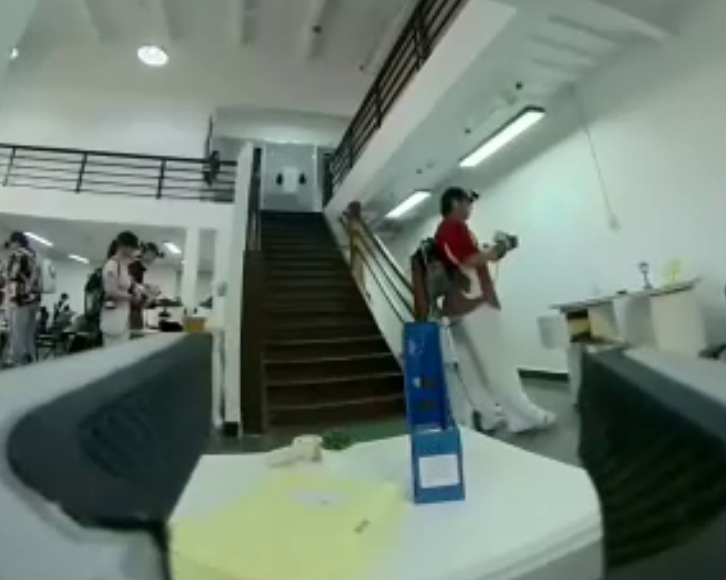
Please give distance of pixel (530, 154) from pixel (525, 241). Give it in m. 0.900 meters.
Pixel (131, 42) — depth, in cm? 611.6 centimeters.
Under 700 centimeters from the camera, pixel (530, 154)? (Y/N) Y.
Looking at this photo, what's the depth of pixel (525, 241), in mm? 3777 millimeters.
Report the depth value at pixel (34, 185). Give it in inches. 234.6 inches.
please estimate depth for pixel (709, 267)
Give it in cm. 200.6 centimeters.
